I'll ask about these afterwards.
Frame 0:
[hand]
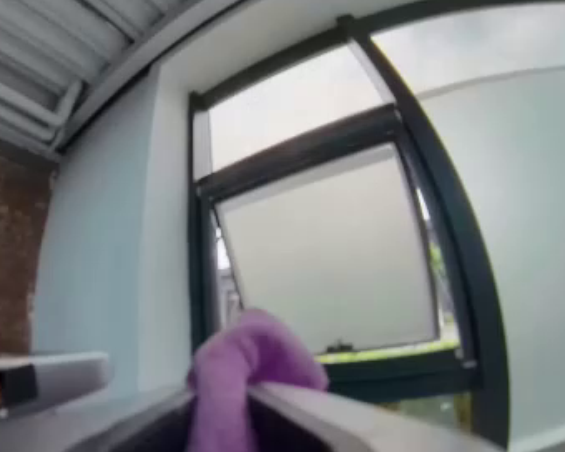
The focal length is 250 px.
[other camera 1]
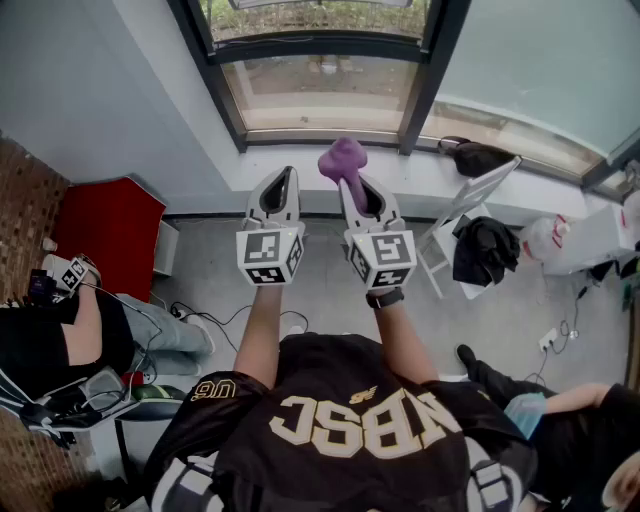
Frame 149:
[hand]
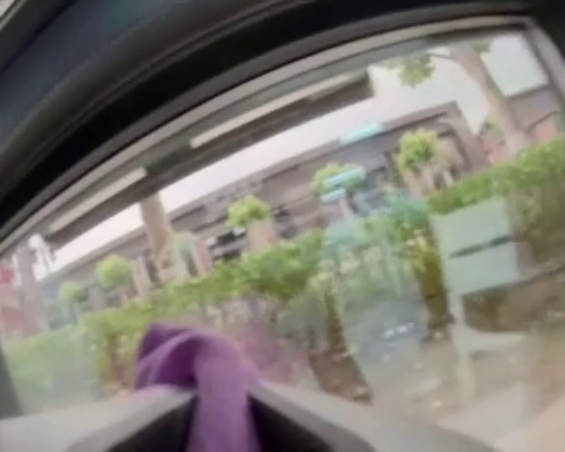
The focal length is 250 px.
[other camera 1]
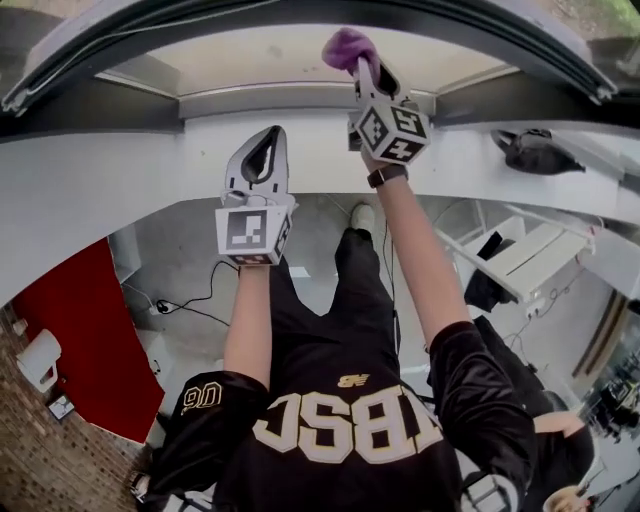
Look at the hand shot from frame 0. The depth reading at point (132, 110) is 1.078 m.
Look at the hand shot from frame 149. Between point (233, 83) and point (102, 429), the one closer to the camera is point (102, 429).
